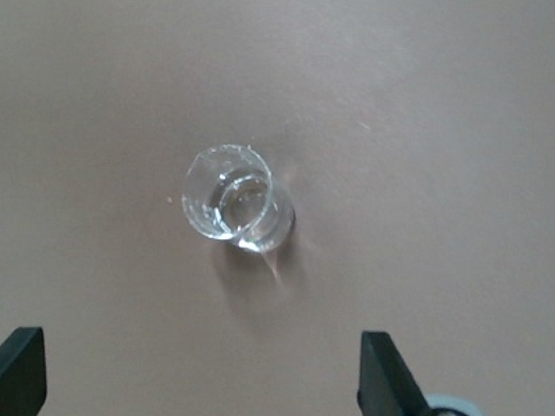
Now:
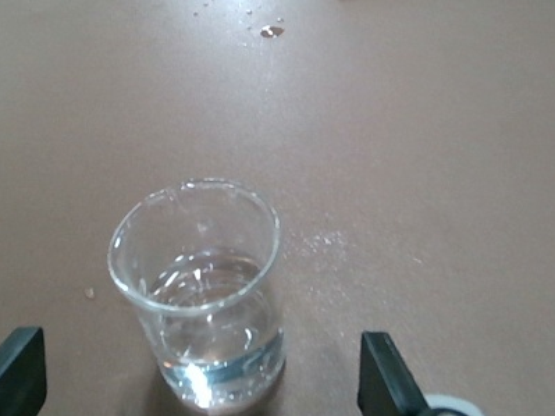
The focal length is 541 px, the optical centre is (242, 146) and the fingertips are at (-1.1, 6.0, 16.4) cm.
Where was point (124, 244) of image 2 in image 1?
[189, 195]
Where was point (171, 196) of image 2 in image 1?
[205, 158]
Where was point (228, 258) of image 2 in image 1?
[248, 172]
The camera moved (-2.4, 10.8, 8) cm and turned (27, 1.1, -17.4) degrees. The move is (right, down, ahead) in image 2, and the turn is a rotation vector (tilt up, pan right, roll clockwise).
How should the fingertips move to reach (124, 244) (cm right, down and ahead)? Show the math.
Same point in image 1: (189, 195)
Lens distortion: small
With the camera's turn undone = (189, 195) rotated by (-27, -1.1, 17.4) degrees = (111, 457)
Parallax in y = 457 − 244 = 213 px
Pixels from centre = 457 − 146 = 311 px
Depth = (focal length × move down − pixels from centre × move ahead) / parallax = (541 × 10.8 − 311 × 8) / 213 = (5842.8 − 2488) / 213 = 3354.8 / 213 = 15.8 cm
Right of the camera = (x − centre x) × depth / focal length = (124 − 242) × 15.8 / 541 = -3.4 cm
Down from the camera = (y − centre y) × depth / focal length = (244 − 146) × 15.8 / 541 = 2.9 cm
From the fingertips = (right, down, depth) − fingertips = (-3.4, 2.9, 15.8) − (-1.1, 6.0, 16.4) = (-2.3, -3.1, -0.6) cm
Between the fingers? no
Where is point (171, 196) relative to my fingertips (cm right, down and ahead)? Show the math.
Same point in image 1: (205, 158)
Lens distortion: small
With the camera's turn undone = (205, 158) rotated by (-27, -1.1, 17.4) degrees = (145, 417)
Parallax in y = 417 − 196 = 221 px
Pixels from centre = 417 − 146 = 271 px
Depth = (focal length × move down − pixels from centre × move ahead) / parallax = (541 × 10.8 − 271 × 8) / 221 = (5842.8 − 2168) / 221 = 3674.8 / 221 = 16.6 cm
Right of the camera = (x − centre x) × depth / focal length = (171 − 242) × 16.6 / 541 = -2.2 cm
Down from the camera = (y − centre y) × depth / focal length = (196 − 146) × 16.6 / 541 = 1.5 cm
From the fingertips = (right, down, depth) − fingertips = (-2.2, 1.5, 16.6) − (-1.1, 6.0, 16.4) = (-1.1, -4.5, 0.2) cm
Between the fingers? no
